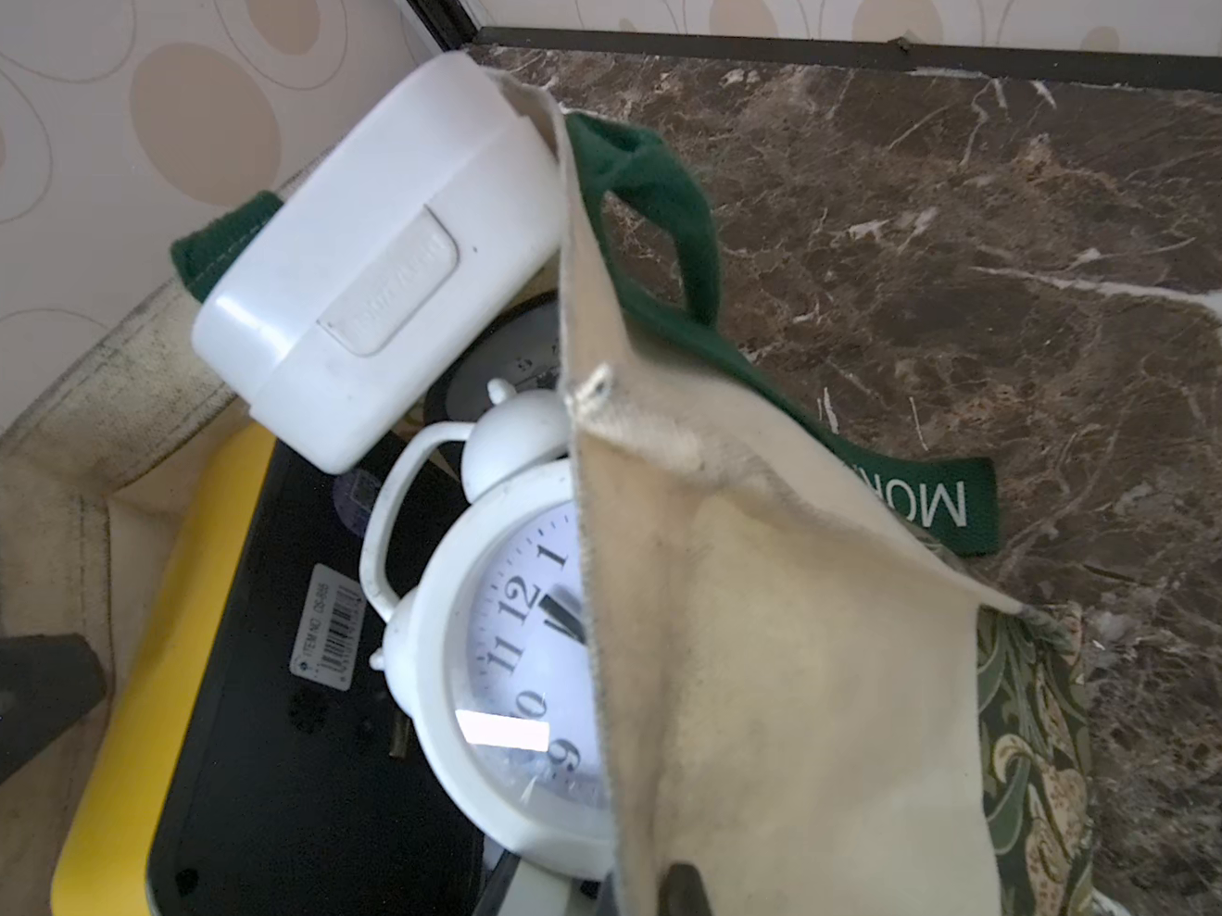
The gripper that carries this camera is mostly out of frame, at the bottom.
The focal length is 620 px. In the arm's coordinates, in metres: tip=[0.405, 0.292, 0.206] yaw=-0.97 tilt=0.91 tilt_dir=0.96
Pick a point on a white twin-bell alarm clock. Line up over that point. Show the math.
White twin-bell alarm clock: pixel (516, 691)
Going straight down, the gripper lands at: (846, 841)
Gap right in the image ≈ -0.040 m
Gap up in the image ≈ 0.035 m
Image right, in the arm's axes = (cos(yaw), sin(yaw)) = (cos(-0.97), sin(-0.97)) = (0.565, -0.825)
Image up, in the arm's axes = (-sin(yaw), cos(yaw)) = (0.825, 0.565)
Move = gap right × image right + gap up × image up = -0.040 × (0.565, -0.825) + 0.035 × (0.825, 0.565) = (0.006, 0.053) m
Goal = tip + move = (0.405, 0.292) + (0.006, 0.053) = (0.411, 0.345) m
Length of the move = √(0.006² + 0.053²) = 0.053 m
Already lined up (within 0.02 m)? 0.053 ≥ 0.02, so no
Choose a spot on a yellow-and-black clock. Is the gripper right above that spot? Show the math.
Yellow-and-black clock: pixel (150, 728)
Going straight down, the gripper lands at: (846, 841)
Gap right in the image ≈ -0.125 m
Gap up in the image ≈ 0.028 m
Image right, in the arm's axes = (cos(yaw), sin(yaw)) = (cos(-0.97), sin(-0.97)) = (0.565, -0.825)
Image up, in the arm's axes = (-sin(yaw), cos(yaw)) = (0.825, 0.565)
Move = gap right × image right + gap up × image up = -0.125 × (0.565, -0.825) + 0.028 × (0.825, 0.565) = (-0.048, 0.119) m
Goal = tip + move = (0.405, 0.292) + (-0.048, 0.119) = (0.357, 0.411) m
Length of the move = √((-0.048)² + 0.119²) = 0.128 m
Lined up (within 0.02 m)? 0.128 ≥ 0.02, so no
